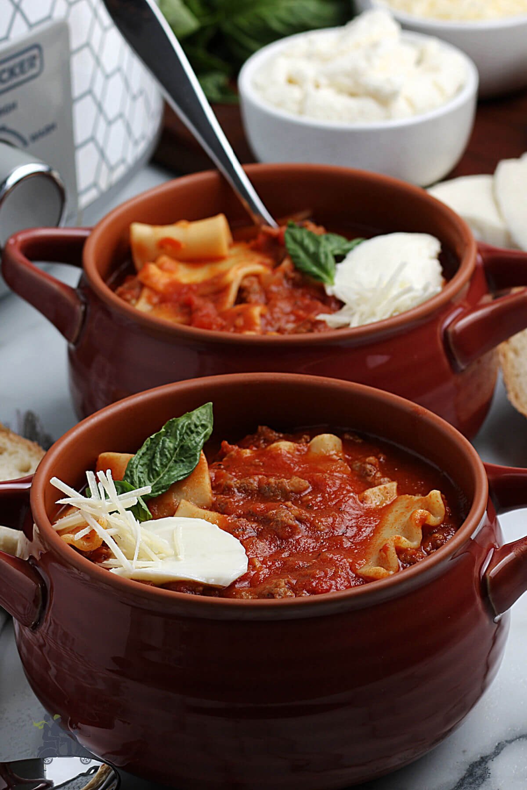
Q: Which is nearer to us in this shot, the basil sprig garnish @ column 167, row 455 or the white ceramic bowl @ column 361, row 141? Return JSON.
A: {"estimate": "basil sprig garnish"}
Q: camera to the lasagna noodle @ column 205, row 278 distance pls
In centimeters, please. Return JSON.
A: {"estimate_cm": 55.4}
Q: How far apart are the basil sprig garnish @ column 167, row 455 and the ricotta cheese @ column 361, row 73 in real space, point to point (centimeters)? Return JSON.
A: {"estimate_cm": 28.4}
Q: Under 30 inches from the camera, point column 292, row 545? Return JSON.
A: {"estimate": true}
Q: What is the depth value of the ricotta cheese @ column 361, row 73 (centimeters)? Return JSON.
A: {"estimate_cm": 66.8}
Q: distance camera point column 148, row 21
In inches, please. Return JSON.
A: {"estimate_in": 23.2}
